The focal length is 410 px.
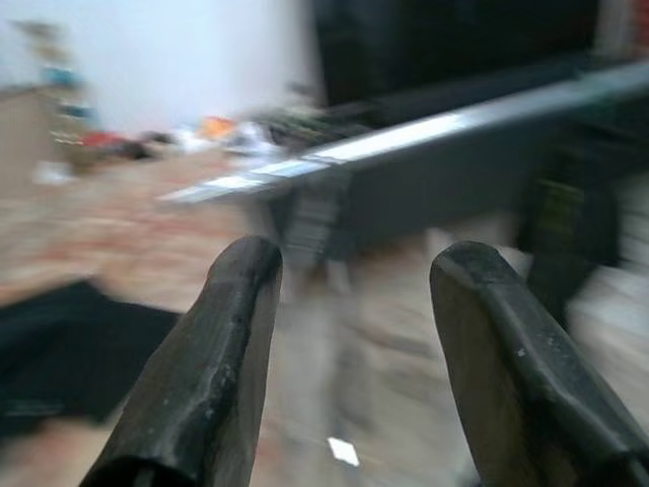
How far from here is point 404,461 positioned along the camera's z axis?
812 millimetres

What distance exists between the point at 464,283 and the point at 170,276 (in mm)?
360

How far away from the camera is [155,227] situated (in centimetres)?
50.2

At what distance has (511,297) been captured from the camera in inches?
2.81

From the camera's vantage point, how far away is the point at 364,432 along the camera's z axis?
0.843 metres

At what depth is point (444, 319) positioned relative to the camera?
0.091m

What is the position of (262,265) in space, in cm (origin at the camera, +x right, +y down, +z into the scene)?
(-1.4, 0.5, 8.7)

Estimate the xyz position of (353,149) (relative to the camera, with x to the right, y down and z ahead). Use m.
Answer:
(0.020, -0.073, 0.330)

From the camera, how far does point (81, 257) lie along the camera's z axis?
18.09 inches

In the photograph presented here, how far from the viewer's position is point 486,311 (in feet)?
0.230

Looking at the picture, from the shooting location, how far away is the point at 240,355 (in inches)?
2.38

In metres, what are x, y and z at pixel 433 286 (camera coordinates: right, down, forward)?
(0.026, 0.012, 0.101)

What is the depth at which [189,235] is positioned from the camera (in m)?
0.465

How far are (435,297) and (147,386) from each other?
66 mm
